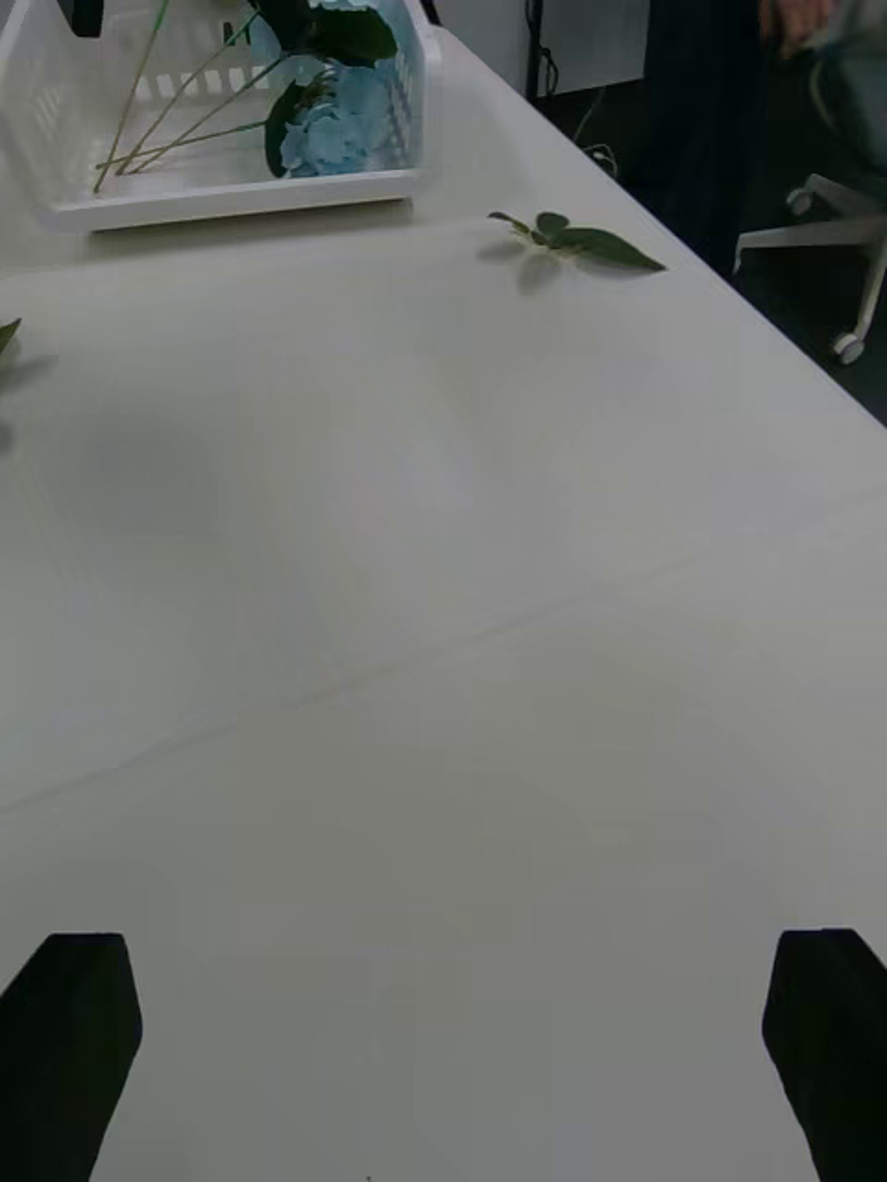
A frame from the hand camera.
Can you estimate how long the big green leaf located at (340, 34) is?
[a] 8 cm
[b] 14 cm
a

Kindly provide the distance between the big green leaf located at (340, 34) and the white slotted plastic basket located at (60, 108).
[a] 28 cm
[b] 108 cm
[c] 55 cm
a

